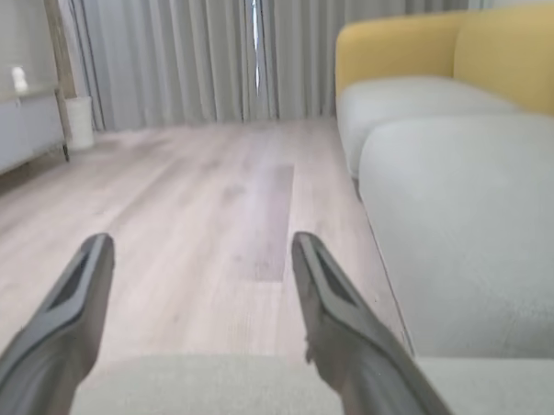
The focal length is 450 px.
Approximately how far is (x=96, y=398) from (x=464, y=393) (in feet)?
1.03

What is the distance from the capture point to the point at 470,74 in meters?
2.36

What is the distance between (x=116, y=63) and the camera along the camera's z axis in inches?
141.85

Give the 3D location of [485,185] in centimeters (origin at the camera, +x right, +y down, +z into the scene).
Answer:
(37.1, -4.0, 88.1)

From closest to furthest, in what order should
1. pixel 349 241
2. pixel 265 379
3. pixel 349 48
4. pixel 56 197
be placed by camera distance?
pixel 265 379 → pixel 349 241 → pixel 56 197 → pixel 349 48

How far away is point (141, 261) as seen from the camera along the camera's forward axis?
143.6 cm

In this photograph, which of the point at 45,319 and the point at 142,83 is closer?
the point at 45,319

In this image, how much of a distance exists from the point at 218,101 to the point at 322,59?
875mm

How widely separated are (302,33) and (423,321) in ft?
10.23

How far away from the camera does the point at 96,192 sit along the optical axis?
2154 millimetres

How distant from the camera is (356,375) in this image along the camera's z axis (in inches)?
3.00

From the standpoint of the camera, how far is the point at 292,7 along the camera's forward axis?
3427 millimetres

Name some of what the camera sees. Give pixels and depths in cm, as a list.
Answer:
- wood floor [180, 220]: 174.9 cm

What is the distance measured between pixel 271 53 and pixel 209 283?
8.761 ft

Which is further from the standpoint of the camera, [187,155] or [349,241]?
[187,155]

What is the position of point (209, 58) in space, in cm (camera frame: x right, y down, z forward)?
(-53.7, -119.9, 357.3)

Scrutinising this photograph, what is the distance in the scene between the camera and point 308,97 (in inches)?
143.50

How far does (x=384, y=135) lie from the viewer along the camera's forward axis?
1.42 m
